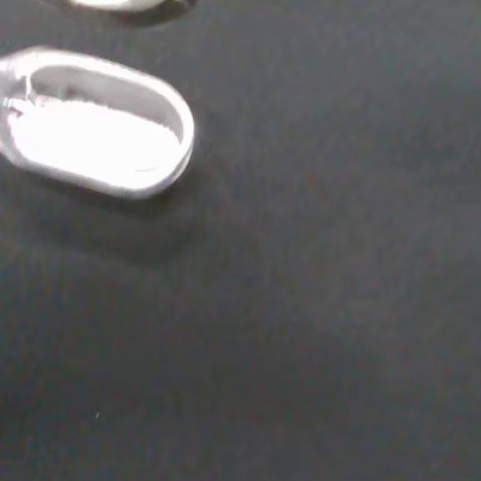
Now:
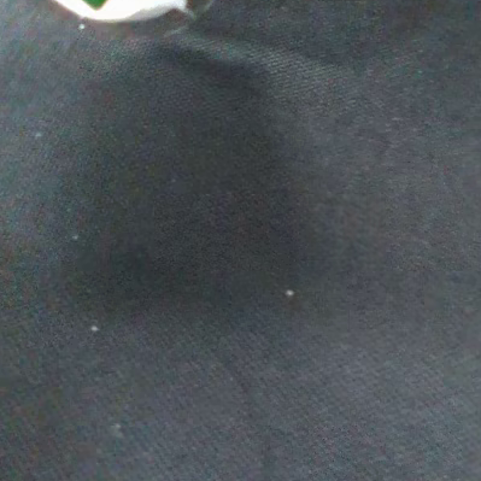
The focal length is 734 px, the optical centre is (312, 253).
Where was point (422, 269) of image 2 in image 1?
[181, 397]
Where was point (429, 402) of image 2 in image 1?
[173, 478]
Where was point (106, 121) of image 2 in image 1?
out of view
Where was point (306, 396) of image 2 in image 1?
[103, 476]
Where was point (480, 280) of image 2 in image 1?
[213, 403]
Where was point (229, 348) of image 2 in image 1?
[61, 449]
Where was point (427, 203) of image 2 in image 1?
[189, 354]
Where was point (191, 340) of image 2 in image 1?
[38, 444]
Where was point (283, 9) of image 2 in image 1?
[116, 219]
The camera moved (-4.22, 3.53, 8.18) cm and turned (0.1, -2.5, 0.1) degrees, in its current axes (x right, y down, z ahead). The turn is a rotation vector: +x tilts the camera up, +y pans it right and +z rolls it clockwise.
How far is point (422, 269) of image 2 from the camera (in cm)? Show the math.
Match in image 1: (181, 397)
Lens distortion: small
With the camera's turn undone = (181, 397) rotated by (-0.1, 2.5, -0.1) degrees = (214, 398)
Parallax in x = 214 - 422 = -208 px
Pixels from centre = 214 - 312 = -98 px
Depth = (focal length * move right - pixels from centre * move ahead) / parallax = (734 * (-4.22) - (-98) * 8.18) / (-208) = (-3097.48 - (-801.64)) / (-208) = -2295.84 / (-208) = 11.0 cm
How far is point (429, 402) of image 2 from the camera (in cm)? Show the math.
Match in image 1: (173, 478)
Lens distortion: small
With the camera's turn undone = (173, 478) rotated by (-0.1, 2.5, -0.1) degrees = (206, 478)
Parallax in x = 206 - 429 = -223 px
Pixels from centre = 206 - 312 = -106 px
Depth = (focal length * move right - pixels from centre * move ahead) / parallax = (734 * (-4.22) - (-106) * 8.18) / (-223) = (-3097.48 - (-867.08)) / (-223) = -2230.4 / (-223) = 10.0 cm
